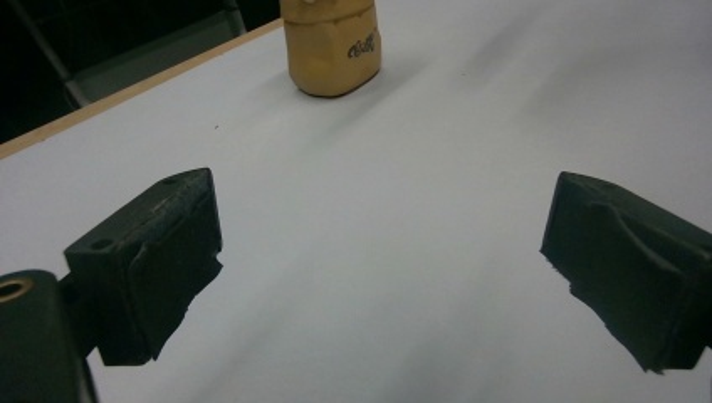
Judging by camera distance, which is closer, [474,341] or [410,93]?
[474,341]

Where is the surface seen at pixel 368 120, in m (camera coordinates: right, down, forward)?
(0.009, -0.061, 0.274)

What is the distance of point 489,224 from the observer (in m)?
0.184

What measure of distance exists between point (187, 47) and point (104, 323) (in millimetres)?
1840

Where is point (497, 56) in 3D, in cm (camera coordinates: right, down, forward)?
(12.6, -13.0, 32.3)

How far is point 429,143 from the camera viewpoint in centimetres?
24.2

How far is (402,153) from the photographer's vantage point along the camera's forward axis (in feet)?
0.782

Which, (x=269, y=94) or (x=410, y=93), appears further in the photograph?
(x=269, y=94)

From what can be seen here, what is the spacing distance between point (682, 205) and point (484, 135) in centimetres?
10.8

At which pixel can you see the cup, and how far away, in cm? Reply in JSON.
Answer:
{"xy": [329, 46], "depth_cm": 27.8}

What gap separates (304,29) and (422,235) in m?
0.188

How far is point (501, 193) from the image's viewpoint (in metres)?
0.199

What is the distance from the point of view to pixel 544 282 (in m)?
0.156

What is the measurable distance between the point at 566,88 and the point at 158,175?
306 mm

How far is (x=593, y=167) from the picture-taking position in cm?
20.4

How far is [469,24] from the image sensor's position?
1.277 ft

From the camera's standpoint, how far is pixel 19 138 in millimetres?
380

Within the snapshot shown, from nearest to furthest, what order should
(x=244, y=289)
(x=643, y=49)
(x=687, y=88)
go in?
(x=244, y=289) → (x=687, y=88) → (x=643, y=49)
